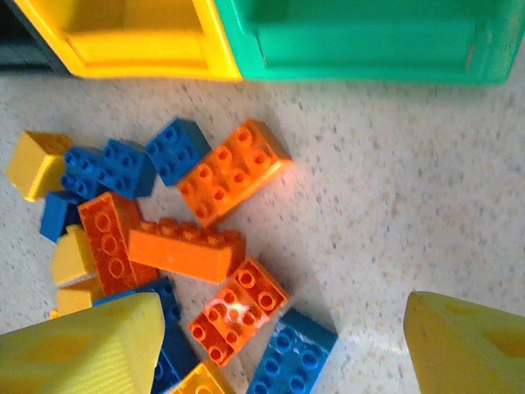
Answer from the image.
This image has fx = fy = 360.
If this photo were placed immediately to the left of another photo, would the green bin at pixel (368, 44) be closer to the join than to this photo's outer edge?
[1] yes
[2] no
[1]
To push the green bin at pixel (368, 44) off the farther of the photo's left and right edges, which side of it do I poke, left or right?
[1] left
[2] right
[2]
